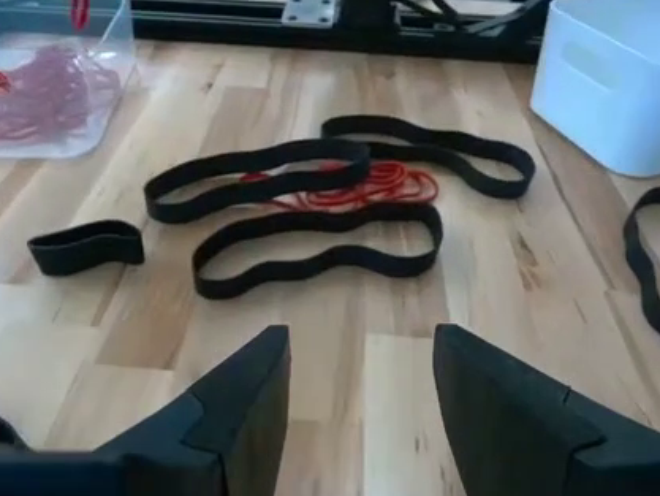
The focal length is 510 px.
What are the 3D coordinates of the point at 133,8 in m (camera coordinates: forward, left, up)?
(0.534, 0.205, 0.249)

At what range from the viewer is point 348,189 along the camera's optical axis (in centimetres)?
33.4

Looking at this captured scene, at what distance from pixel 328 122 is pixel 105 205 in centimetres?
16.5

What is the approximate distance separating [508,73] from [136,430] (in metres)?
0.509

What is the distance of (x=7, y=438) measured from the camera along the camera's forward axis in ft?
0.623

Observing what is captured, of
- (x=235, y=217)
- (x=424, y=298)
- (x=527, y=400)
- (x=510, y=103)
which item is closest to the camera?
(x=527, y=400)

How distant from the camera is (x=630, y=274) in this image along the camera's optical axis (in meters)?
0.297

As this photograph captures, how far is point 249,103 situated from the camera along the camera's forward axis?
424mm

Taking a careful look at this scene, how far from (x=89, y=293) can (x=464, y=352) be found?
230 mm

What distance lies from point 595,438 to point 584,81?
0.374 meters

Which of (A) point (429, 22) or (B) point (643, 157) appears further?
(A) point (429, 22)

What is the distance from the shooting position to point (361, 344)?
25.0cm

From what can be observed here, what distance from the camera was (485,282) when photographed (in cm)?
28.6

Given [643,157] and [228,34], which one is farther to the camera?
[228,34]

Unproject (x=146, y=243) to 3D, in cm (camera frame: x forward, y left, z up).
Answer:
(29.5, 10.6, 0.3)

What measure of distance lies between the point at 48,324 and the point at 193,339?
73mm

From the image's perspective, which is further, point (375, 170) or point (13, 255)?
point (375, 170)

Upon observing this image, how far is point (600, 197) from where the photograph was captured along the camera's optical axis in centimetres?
35.1

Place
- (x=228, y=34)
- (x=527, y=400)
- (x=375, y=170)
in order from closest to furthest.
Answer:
(x=527, y=400) < (x=375, y=170) < (x=228, y=34)

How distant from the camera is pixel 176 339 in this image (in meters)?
0.247

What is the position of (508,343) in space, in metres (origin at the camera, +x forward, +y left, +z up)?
(0.256, -0.089, -0.048)

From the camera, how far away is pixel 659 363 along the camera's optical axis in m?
0.251

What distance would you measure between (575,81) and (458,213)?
0.487 ft
